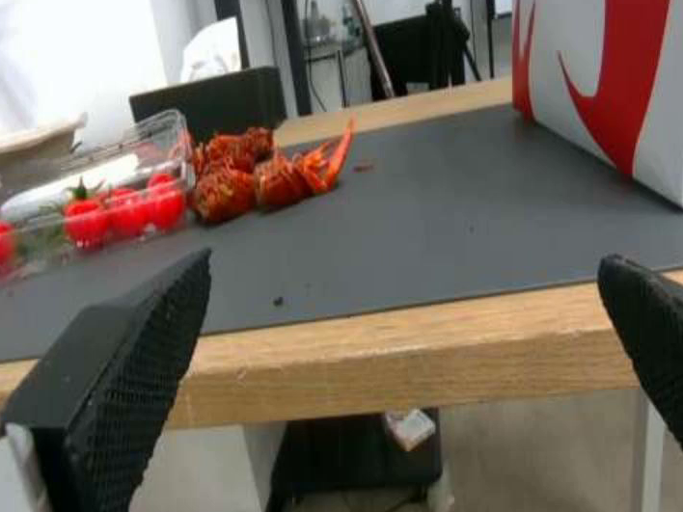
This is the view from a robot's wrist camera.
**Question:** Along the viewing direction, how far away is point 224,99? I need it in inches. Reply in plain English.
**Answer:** In camera coordinates, point 224,99 has a depth of 29.6 inches.

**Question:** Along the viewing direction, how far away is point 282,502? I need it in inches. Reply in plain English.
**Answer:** In camera coordinates, point 282,502 has a depth of 48.9 inches.

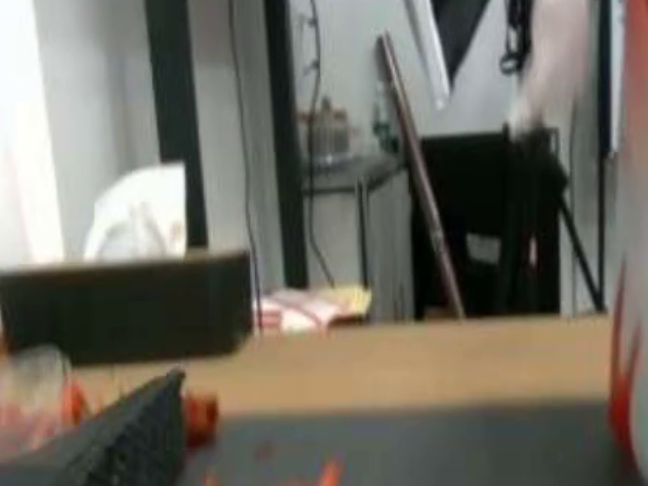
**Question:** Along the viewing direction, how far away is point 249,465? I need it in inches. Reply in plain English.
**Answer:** In camera coordinates, point 249,465 has a depth of 20.0 inches.

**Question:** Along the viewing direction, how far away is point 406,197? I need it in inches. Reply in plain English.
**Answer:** In camera coordinates, point 406,197 has a depth of 106.1 inches.

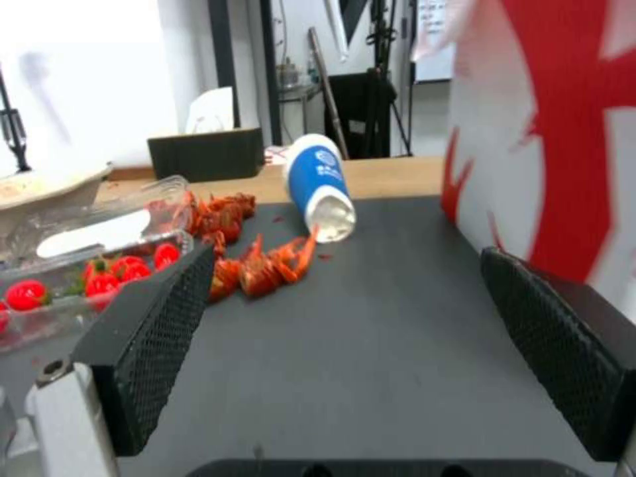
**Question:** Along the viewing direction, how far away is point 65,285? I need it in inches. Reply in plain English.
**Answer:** In camera coordinates, point 65,285 has a depth of 13.4 inches.

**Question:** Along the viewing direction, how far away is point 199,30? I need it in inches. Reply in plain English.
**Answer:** In camera coordinates, point 199,30 has a depth of 34.1 inches.

